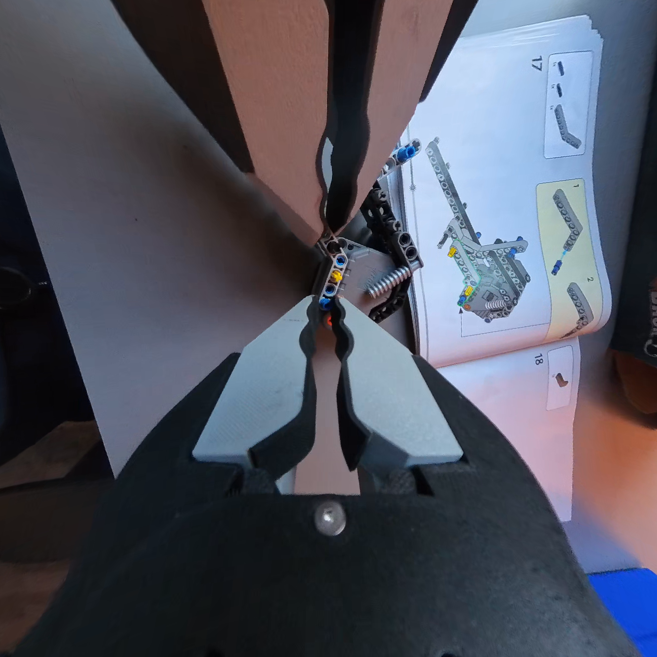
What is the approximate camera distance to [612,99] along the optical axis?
168 mm

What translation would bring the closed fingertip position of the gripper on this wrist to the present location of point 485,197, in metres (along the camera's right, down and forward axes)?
(0.098, -0.067, 0.018)

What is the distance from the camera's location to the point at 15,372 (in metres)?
0.20

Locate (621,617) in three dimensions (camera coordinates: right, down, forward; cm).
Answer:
(26.4, 26.0, 24.8)

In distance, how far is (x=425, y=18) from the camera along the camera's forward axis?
0.226 feet

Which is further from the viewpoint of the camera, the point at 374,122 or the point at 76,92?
the point at 76,92

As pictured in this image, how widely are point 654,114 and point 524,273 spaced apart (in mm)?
123

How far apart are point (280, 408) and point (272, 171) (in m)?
0.07

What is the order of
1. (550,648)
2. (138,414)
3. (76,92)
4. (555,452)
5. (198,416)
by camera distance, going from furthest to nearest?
(555,452) > (138,414) > (76,92) > (198,416) > (550,648)

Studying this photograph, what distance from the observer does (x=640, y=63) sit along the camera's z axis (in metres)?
0.17

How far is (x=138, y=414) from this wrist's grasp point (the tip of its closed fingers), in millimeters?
155

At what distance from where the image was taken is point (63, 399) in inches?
9.93

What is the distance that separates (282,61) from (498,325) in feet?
0.59

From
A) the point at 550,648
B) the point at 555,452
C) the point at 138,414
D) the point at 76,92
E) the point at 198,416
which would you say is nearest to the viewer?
the point at 550,648

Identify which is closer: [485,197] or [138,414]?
[485,197]

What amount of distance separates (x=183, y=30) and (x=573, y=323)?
0.771 feet

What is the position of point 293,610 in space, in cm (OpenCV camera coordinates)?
(-0.5, 4.1, 4.0)

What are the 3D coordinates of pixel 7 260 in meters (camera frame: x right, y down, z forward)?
(-0.224, -0.048, 0.193)

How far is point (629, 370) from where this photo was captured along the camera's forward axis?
215 mm

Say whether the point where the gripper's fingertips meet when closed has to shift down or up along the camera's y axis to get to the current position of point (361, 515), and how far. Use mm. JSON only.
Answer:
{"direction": "down", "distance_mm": 48}

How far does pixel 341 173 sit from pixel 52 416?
331 millimetres

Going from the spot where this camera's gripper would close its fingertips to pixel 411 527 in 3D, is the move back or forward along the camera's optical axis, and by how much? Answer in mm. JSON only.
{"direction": "back", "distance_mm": 104}

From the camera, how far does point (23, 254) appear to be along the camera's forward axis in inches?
7.80

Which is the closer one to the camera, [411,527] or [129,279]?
[411,527]

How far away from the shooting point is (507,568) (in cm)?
4.4

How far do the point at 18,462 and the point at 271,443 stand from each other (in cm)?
142.0

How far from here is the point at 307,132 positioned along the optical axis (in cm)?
7.7
